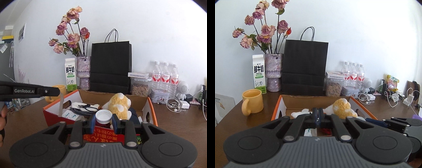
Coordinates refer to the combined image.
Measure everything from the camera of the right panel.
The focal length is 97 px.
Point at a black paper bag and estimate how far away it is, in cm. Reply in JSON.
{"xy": [304, 67], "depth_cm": 54.8}
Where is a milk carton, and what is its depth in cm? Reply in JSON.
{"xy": [259, 73], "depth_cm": 47.3}
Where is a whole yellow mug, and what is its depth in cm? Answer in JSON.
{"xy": [252, 102], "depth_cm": 31.9}
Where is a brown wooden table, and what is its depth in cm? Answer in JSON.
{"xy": [253, 120], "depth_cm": 29.7}
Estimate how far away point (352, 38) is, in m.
0.618
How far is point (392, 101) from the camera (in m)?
0.617
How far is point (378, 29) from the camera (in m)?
0.604
